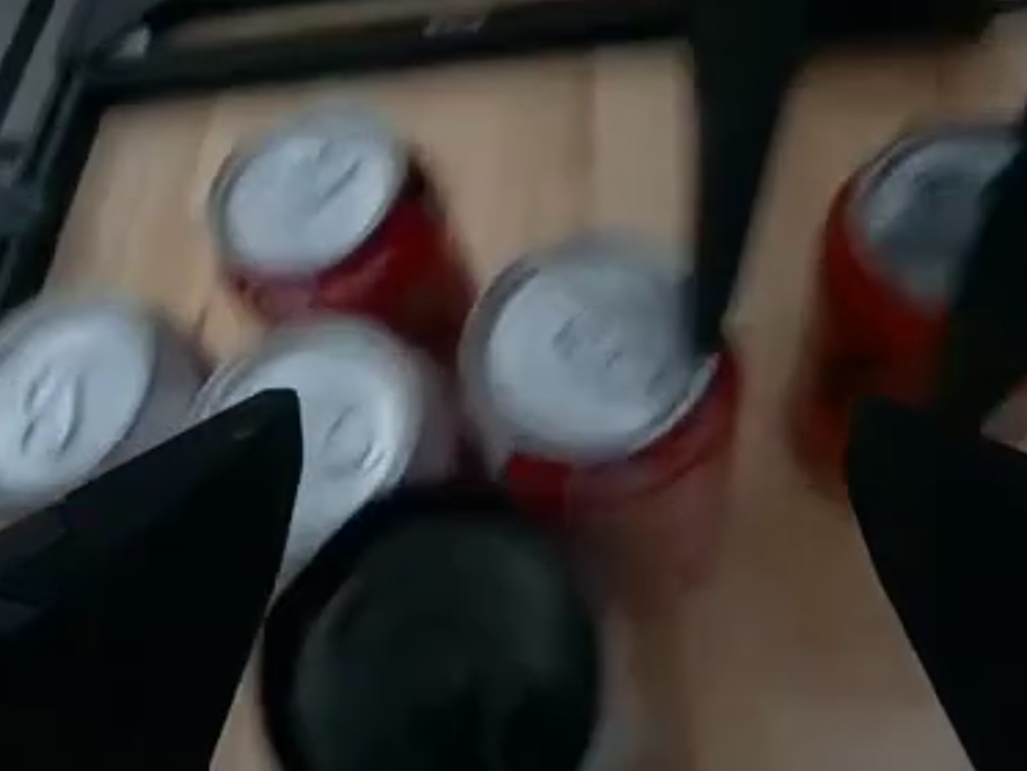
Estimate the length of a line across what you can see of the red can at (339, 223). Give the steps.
Actual size ≈ 6.7 cm
Edges: (210, 194), (457, 250)
Size in pixels = √((457 − 210)² + (250 − 194)²) = 253 px
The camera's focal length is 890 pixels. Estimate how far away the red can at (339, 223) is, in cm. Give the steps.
Depth = focal length × actual size ÷ size in pixels = 890 × 6.7 ÷ 253 = 23.6 cm
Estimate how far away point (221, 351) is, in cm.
35.5
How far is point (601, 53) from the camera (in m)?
0.40
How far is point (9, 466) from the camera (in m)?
0.21
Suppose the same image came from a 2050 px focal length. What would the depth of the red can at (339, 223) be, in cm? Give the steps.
Depth = focal length × actual size ÷ size in pixels = 2050 × 6.7 ÷ 253 = 54.3 cm
